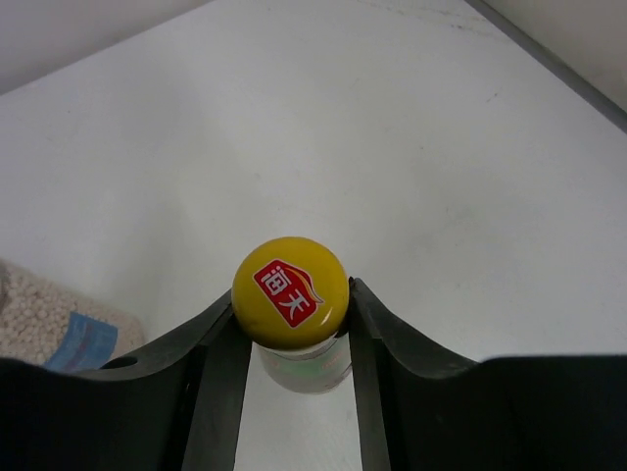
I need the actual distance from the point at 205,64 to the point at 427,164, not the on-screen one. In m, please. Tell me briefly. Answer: roughly 0.257 m
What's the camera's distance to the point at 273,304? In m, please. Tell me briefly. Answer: That's 0.104 m.
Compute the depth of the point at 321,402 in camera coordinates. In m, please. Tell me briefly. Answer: Depth: 0.268 m.
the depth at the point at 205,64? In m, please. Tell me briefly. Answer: Around 0.410 m.
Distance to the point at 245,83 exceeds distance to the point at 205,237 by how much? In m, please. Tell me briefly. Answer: 0.066 m farther.
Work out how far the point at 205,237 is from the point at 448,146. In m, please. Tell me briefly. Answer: Approximately 0.227 m.
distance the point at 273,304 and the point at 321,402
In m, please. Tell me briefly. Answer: It's about 0.190 m.
